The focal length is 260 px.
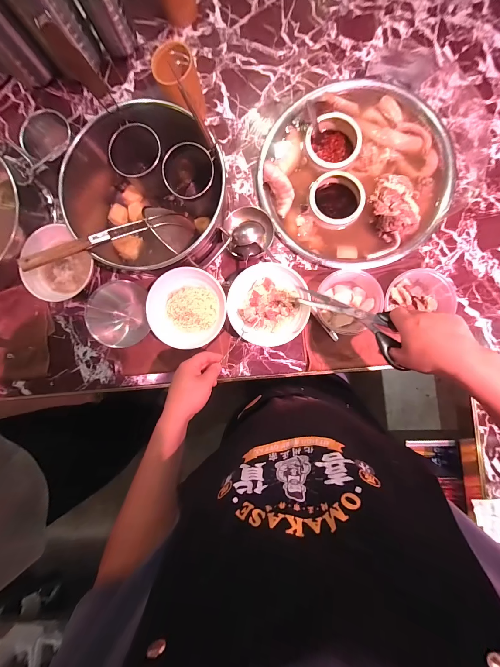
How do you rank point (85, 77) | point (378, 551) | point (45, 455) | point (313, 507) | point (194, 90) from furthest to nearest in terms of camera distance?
point (45, 455) > point (194, 90) > point (85, 77) > point (313, 507) > point (378, 551)

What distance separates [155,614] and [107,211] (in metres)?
0.825

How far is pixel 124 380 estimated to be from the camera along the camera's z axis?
2.115 feet

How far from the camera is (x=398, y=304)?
0.583 meters

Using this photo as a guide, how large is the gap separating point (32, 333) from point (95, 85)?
56.4cm

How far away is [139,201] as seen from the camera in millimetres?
716

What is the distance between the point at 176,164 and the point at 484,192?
2.412 ft

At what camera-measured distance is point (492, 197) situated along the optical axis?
23.51 inches

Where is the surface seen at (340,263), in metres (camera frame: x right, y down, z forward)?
(0.212, -0.165, 0.617)

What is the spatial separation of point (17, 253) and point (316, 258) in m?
0.687

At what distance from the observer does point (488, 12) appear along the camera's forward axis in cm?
60.3

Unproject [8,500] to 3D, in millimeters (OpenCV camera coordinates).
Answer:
(-452, 312, 491)

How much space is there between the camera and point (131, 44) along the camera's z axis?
65.6 centimetres

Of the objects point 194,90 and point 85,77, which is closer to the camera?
point 85,77

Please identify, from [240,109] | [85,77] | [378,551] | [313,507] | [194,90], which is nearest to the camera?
[378,551]

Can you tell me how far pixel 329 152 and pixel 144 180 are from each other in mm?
459

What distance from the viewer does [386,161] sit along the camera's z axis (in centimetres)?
61.5

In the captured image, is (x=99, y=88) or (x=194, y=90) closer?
(x=99, y=88)

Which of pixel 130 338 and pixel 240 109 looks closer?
pixel 130 338

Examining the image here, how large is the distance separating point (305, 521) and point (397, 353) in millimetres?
270

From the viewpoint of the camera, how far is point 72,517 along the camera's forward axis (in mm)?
1450

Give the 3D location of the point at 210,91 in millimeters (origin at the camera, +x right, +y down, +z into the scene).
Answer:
(-97, -601, 654)

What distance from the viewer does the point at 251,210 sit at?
1.914ft
